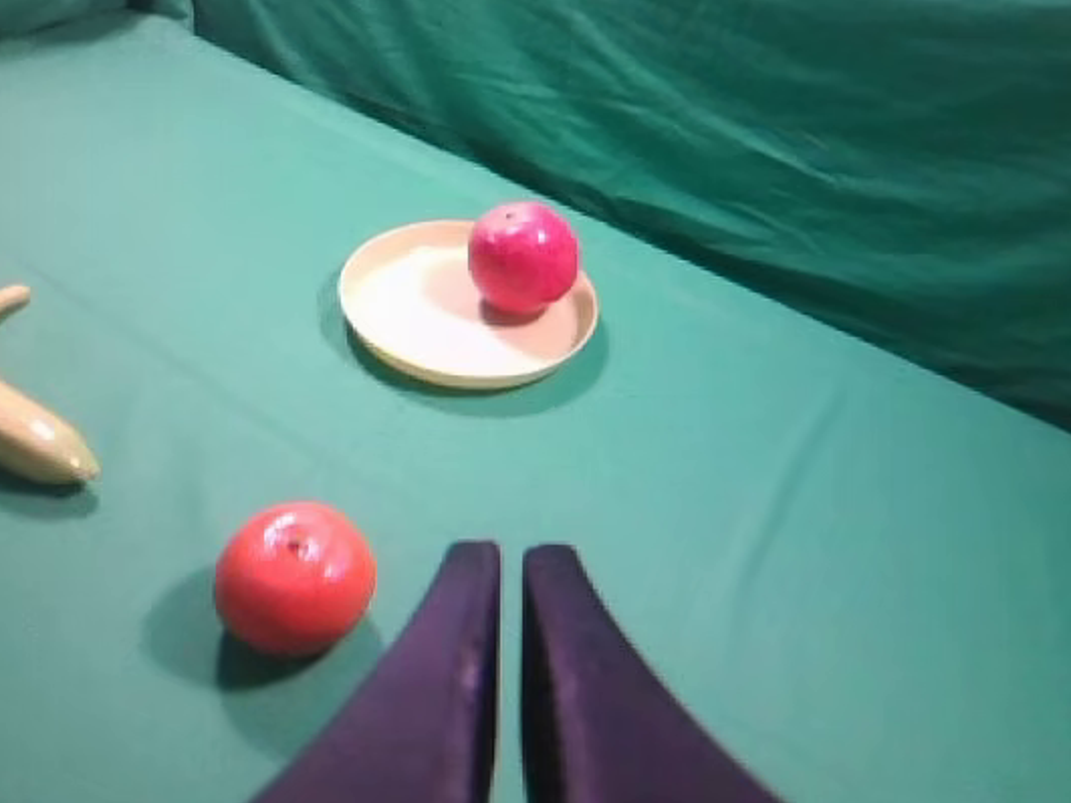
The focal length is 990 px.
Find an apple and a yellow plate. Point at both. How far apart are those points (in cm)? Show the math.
Apple: at (297, 567), depth ≈ 47.1 cm
Yellow plate: at (410, 295), depth ≈ 73.5 cm
Difference in the image plane ≈ 14.2 cm
Depth difference = 73.5 - 47.1 = 26.4 cm
Total distance = √(difference in the image plane² + depth difference²) = √(14.2² + 26.4²) = 30.0 cm
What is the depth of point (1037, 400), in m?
0.747
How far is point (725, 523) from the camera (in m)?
0.599
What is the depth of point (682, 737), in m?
0.078
